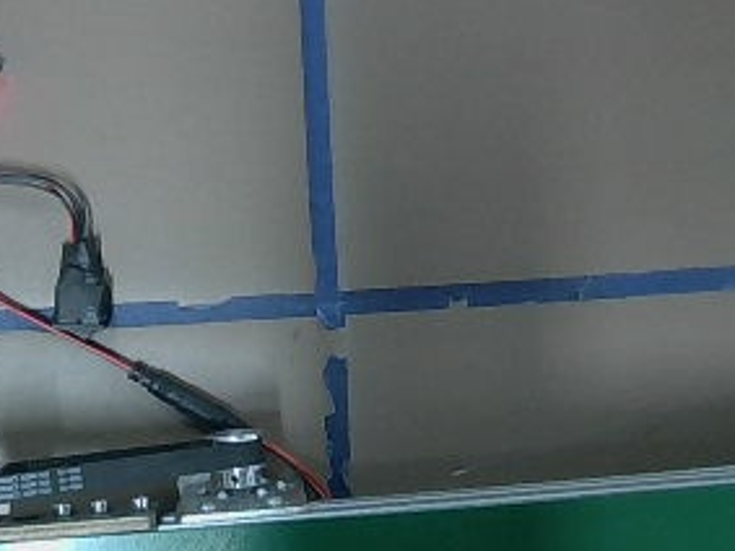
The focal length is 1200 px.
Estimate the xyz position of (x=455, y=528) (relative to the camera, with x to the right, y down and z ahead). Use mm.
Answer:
(32, 91, 433)

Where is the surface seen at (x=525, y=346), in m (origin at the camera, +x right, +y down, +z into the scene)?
(0.065, 0.030, 0.513)

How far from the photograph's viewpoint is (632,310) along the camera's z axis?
517 millimetres

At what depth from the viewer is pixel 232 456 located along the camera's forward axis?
0.460m

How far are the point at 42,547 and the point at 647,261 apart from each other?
271 millimetres

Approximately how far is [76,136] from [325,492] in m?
0.179

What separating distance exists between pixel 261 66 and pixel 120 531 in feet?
0.646

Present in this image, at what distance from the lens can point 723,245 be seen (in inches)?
20.50

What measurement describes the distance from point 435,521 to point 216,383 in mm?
118

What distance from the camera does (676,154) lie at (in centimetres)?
51.7

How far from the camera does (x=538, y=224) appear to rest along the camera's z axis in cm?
51.2

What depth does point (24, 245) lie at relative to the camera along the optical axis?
0.489 meters

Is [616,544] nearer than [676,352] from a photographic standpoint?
Yes

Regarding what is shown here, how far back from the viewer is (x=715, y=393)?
0.522 metres

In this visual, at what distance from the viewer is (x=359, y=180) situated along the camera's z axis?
50.4 centimetres

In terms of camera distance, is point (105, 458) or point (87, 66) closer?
point (105, 458)

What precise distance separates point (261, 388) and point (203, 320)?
37 mm

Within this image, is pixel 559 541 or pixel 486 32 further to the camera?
pixel 486 32

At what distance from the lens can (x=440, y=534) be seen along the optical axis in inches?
17.03

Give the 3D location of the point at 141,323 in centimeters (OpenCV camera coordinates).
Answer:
(-9.4, 1.9, 49.5)

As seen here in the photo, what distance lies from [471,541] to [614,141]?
0.180m
